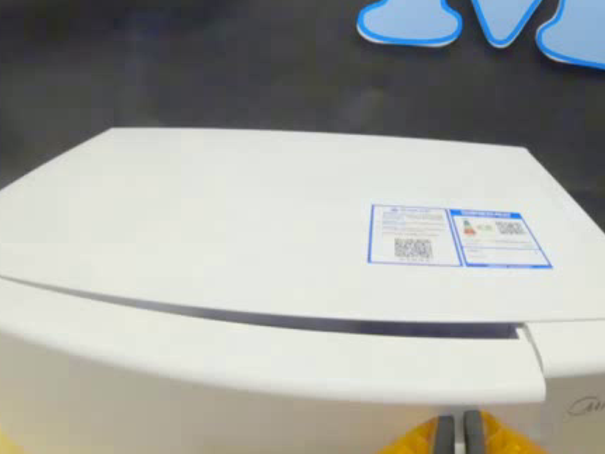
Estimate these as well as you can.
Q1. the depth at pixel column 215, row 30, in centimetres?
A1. 47.9 centimetres.

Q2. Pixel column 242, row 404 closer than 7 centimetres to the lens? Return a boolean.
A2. False

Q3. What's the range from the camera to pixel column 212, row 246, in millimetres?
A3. 213 millimetres.

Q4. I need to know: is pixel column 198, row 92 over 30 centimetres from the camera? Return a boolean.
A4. True

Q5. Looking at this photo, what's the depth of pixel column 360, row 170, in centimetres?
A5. 29.8 centimetres.

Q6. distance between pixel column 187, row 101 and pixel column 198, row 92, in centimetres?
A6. 1.9 centimetres.

